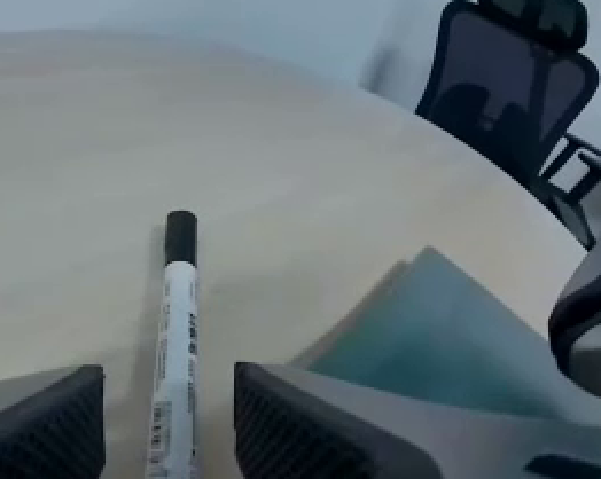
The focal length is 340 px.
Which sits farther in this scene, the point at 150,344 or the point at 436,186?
the point at 436,186

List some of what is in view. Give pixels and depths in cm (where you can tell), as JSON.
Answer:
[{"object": "black office chair", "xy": [514, 88]}, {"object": "black cap", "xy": [180, 239], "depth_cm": 17.7}]

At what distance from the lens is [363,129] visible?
0.45 metres

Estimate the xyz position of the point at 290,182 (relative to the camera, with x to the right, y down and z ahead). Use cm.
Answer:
(-0.7, -4.7, 28.9)

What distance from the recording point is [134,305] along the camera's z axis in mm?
154

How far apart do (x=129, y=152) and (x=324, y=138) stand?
218mm

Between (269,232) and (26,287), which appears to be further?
(269,232)

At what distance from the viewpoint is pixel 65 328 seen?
130 millimetres

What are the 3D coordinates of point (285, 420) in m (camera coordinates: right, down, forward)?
(-0.002, 0.048, 0.091)

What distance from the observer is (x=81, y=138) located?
0.24 m

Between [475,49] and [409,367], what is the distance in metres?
1.35

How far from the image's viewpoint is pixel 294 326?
0.18 meters

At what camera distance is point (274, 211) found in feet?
0.83

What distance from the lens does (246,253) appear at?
21.0cm

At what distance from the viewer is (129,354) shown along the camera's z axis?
0.14 metres

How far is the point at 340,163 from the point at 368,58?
3.862 feet

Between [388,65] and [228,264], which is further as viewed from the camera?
[388,65]

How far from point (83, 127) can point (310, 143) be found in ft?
0.75
